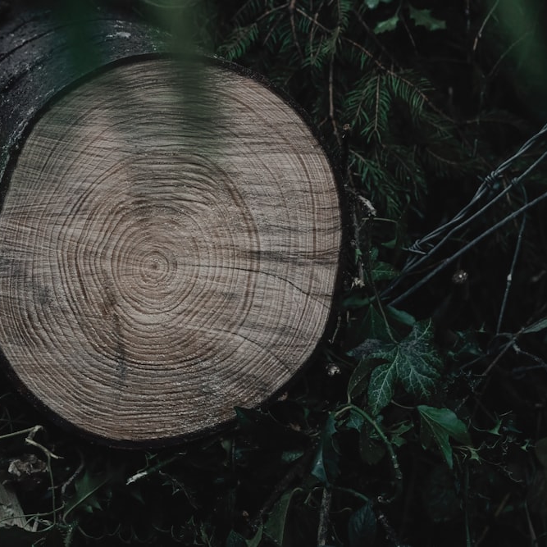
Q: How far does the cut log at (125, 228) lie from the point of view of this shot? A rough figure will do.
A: 92 centimetres
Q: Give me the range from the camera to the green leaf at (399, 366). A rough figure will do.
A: 100 centimetres
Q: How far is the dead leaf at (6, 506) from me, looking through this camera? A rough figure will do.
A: 103 centimetres
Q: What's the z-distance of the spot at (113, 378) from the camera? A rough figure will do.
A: 95 centimetres
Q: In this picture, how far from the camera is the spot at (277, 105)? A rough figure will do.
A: 94 centimetres
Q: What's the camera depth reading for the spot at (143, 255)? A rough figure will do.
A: 93 centimetres
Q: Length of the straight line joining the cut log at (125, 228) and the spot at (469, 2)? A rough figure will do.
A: 48 centimetres
